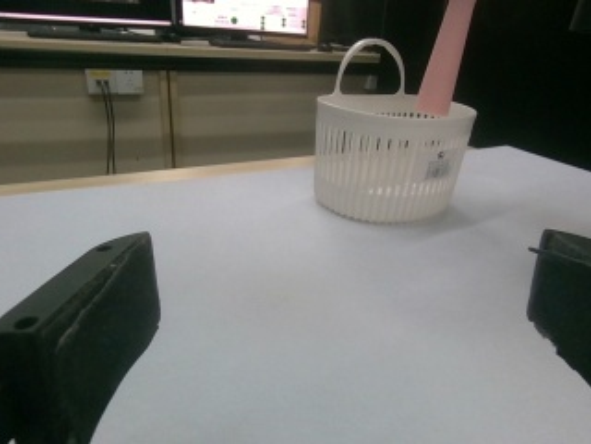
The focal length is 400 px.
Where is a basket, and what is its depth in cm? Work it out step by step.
Location: (392, 158)
Edge pixels: (315, 113), (462, 159)
Size in pixels = sqrt((462 - 315)**2 + (159 - 113)**2) = 154 px
True size ~ 14.2 cm
Distance from the camera = focal length * true size / size in pixels = 400 * 14.2 / 154 = 36.9 cm
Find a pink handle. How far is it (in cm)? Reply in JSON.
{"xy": [449, 50], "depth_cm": 33.3}
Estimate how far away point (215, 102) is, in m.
1.493
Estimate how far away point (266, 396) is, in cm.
19.5
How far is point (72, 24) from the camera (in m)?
1.483
